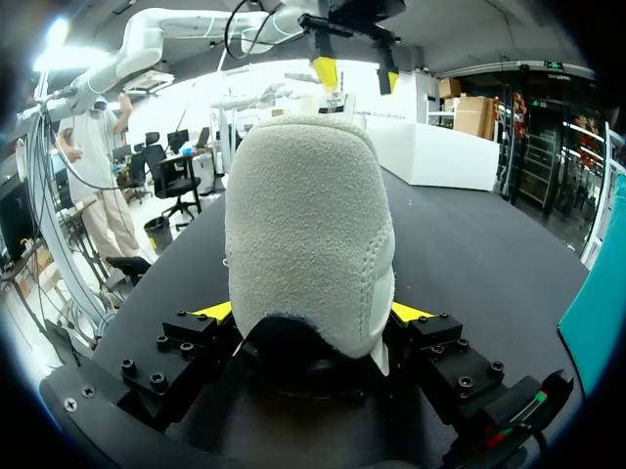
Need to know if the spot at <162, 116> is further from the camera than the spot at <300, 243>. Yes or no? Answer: Yes
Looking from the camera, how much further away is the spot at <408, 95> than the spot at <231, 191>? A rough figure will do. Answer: 145 inches
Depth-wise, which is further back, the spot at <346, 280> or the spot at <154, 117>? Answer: The spot at <154, 117>
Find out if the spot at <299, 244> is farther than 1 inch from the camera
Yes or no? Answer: Yes
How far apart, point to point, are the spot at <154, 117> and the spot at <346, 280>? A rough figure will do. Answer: 234 inches
